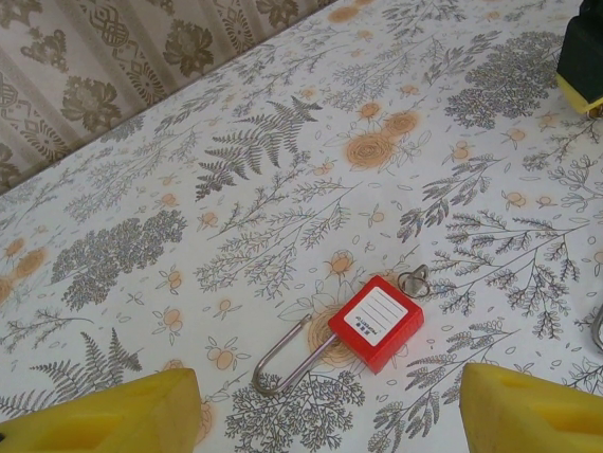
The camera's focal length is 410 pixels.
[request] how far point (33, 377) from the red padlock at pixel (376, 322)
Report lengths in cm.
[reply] 26.2 centimetres.
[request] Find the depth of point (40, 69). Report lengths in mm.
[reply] 477 millimetres.
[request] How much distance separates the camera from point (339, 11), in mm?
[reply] 545 millimetres.
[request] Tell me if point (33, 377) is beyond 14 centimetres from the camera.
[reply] Yes.
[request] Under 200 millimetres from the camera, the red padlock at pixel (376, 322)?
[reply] No.
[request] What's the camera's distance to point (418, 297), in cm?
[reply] 26.4 centimetres.
